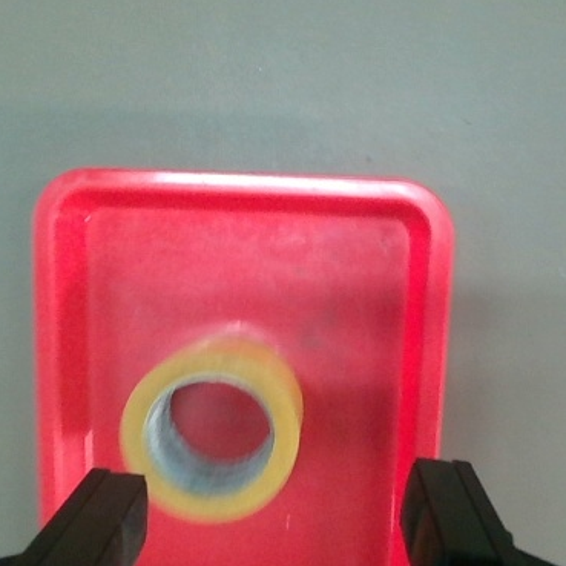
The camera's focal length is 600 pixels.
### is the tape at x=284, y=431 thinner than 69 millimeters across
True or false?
false

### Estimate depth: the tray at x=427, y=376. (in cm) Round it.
38

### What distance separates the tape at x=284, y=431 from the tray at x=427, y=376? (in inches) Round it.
4

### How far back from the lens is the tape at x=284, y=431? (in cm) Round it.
38

